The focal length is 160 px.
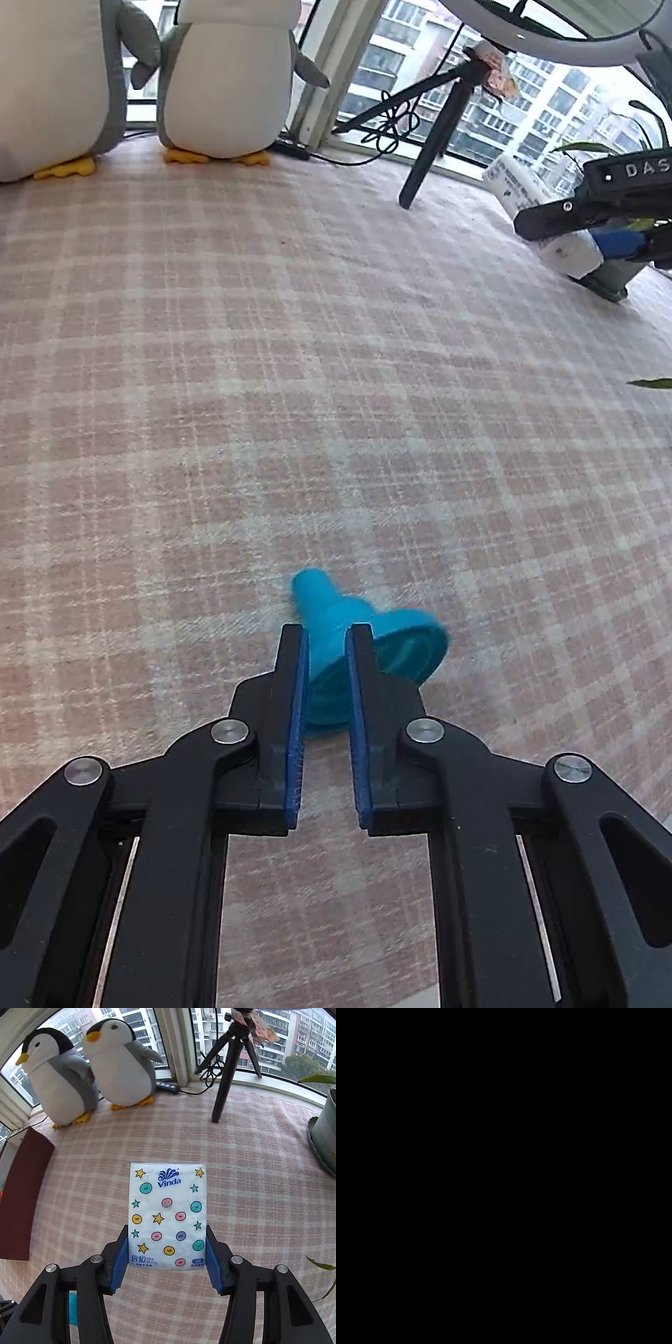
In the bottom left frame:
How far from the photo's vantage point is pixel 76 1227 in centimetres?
24.3

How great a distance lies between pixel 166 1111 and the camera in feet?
1.01

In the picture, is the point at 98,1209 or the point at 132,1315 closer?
the point at 132,1315

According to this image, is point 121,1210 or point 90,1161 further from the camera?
point 90,1161

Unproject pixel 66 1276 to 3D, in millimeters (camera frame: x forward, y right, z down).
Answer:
(59, -54, 52)

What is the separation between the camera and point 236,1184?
8.89 inches

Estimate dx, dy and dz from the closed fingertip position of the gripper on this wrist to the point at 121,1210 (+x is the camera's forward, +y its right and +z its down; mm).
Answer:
(115, -74, 9)

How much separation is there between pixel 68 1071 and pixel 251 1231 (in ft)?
1.52

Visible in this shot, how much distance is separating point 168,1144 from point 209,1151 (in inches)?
2.76

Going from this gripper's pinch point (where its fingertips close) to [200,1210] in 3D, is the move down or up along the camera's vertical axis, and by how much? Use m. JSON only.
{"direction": "up", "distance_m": 0.023}

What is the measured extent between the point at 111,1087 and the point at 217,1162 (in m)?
0.25

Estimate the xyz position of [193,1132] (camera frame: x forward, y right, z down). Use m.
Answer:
(0.276, 0.046, -0.079)

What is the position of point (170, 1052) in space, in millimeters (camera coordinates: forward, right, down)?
(264, 5, -261)

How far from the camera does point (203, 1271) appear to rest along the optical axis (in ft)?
0.61

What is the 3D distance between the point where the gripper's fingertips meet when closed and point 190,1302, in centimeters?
13.9

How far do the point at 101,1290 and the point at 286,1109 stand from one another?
418 mm

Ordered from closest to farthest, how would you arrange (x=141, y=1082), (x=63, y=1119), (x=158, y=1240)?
(x=158, y=1240) < (x=141, y=1082) < (x=63, y=1119)

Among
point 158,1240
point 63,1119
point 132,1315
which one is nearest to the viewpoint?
point 158,1240

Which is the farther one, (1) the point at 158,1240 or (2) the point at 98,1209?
(2) the point at 98,1209

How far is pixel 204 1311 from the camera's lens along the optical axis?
0.521 ft

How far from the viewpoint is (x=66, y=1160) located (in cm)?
31.3

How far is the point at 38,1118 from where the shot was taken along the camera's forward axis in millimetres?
454

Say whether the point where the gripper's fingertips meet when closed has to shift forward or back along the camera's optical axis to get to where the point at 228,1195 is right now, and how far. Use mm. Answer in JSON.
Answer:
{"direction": "forward", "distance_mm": 95}

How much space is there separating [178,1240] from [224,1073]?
9.89 inches

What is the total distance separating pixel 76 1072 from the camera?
10.41 inches

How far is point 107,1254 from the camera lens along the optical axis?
0.08m

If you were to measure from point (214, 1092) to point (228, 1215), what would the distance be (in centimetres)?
26.4
